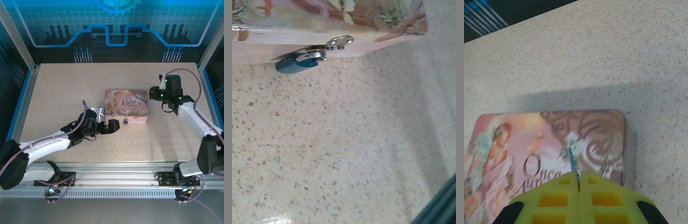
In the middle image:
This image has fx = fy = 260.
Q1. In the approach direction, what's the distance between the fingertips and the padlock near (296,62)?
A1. 11.1 cm

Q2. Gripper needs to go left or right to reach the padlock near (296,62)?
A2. left

